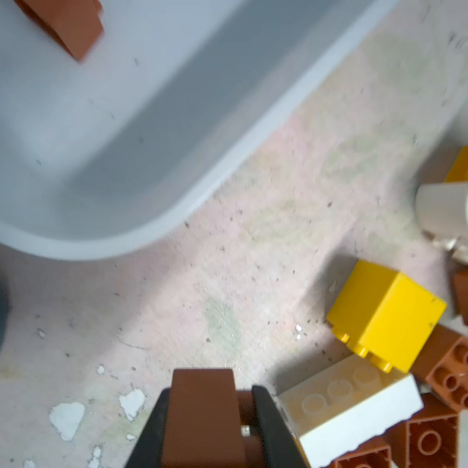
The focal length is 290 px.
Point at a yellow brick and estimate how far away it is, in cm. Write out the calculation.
Pixel: (384, 313)
Edge pixels: (360, 355), (406, 276)
Size in the image = sqrt((406 - 360)^2 + (355 - 276)^2) = 91 px
Real size: about 4.1 cm
Distance = focal length * real size / size in the image = 290 * 4.1 / 91 = 13.1 cm
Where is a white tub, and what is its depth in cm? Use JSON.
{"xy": [72, 155], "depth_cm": 14.0}
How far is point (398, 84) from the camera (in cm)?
15.8
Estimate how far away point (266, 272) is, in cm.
16.0
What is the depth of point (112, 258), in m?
0.148
